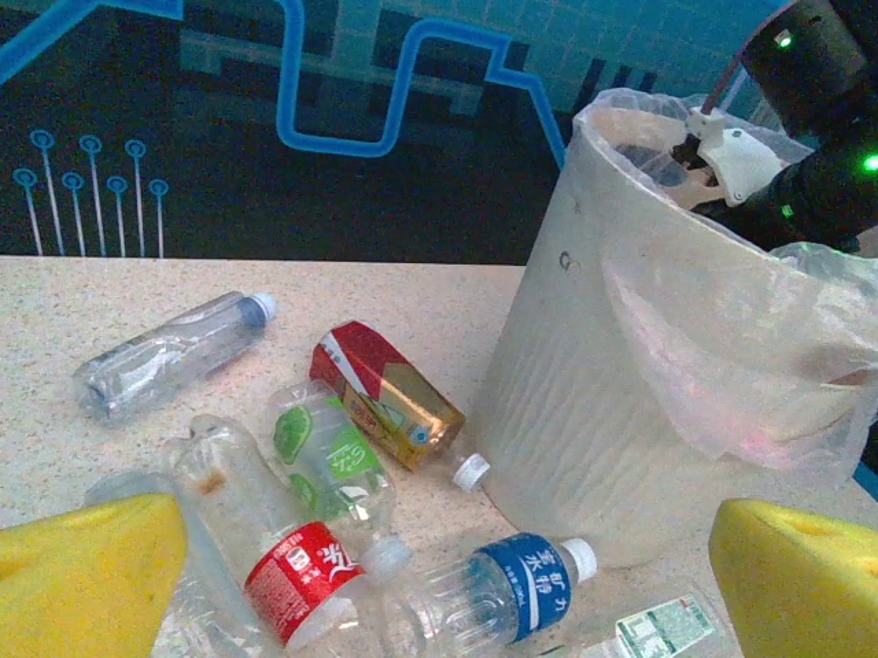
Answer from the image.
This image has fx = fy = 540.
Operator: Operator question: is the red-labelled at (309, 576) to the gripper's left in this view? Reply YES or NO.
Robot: YES
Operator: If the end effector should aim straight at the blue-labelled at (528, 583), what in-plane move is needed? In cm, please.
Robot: right by 5.5; down by 23.4
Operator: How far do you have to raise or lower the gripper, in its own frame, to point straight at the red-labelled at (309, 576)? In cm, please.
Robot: down by 20.1
